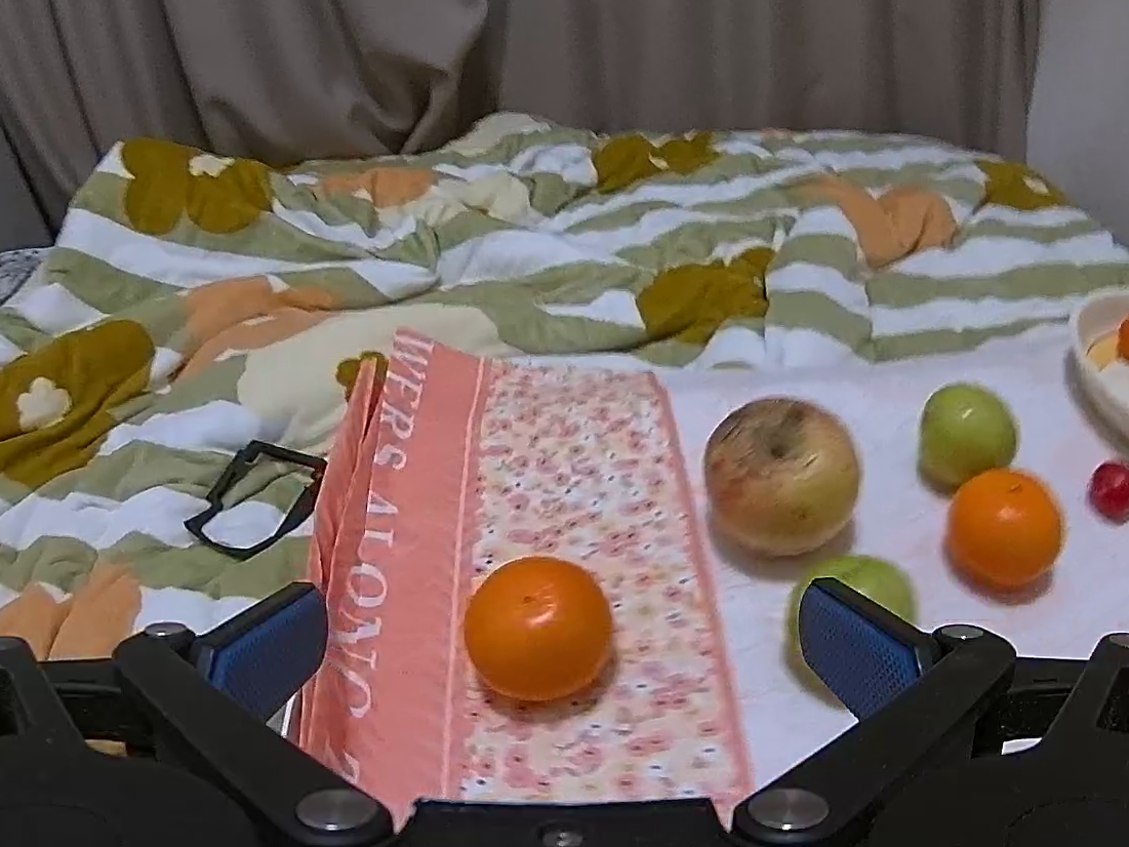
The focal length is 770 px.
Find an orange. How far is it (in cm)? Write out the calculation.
Location: (537, 629)
Edges: (521, 558), (555, 705)
Size in the image = √((555 - 521)² + (705 - 558)²) = 151 px
Physical size ≈ 5.9 cm
Distance from the camera = focal length × physical size / size in the image = 770 × 5.9 / 151 = 30.1 cm
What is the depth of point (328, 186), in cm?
105.3
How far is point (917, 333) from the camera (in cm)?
81.0
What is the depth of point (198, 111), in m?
1.253
